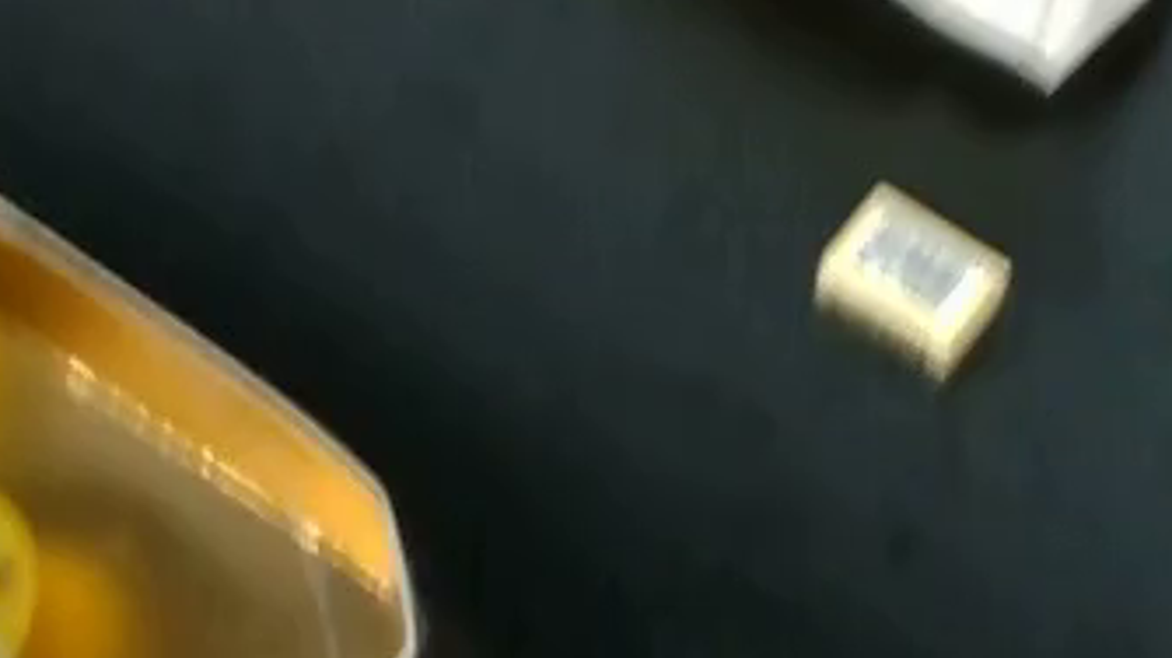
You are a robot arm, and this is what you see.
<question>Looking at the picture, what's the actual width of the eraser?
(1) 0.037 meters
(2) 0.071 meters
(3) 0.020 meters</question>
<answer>1</answer>
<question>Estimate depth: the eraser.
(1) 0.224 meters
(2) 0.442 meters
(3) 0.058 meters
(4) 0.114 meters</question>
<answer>2</answer>
